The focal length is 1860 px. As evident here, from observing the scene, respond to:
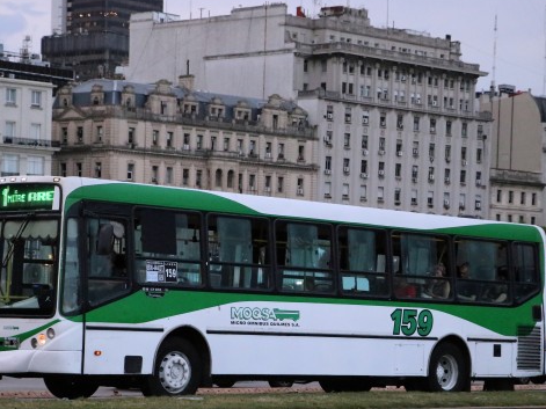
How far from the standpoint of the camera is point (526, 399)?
28326 millimetres

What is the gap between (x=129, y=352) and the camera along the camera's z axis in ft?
85.2

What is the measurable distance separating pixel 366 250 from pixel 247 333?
3.31 metres

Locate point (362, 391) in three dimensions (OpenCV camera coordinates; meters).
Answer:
(1.50, 3.14, 31.31)

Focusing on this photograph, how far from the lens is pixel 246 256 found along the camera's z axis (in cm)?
2809

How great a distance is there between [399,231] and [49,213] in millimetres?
7574

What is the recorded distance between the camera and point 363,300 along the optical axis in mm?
30009

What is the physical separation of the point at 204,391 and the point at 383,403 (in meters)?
6.78

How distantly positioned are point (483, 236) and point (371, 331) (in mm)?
3533

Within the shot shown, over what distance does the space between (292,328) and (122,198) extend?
4024 mm

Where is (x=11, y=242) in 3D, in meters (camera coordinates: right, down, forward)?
(-3.64, 0.53, 25.72)

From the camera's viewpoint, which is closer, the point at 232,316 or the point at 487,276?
the point at 232,316

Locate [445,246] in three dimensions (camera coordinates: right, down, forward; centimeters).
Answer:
(295, 71, 3179)

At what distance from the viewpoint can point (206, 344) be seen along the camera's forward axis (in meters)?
27.2

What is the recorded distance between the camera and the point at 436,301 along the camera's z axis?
31470 mm

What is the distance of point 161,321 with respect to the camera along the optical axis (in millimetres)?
26498

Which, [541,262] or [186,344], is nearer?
[186,344]

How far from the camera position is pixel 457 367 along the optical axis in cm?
3183

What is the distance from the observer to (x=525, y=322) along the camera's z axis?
3317cm

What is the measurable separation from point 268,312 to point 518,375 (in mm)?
6575

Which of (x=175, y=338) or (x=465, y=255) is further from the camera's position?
(x=465, y=255)
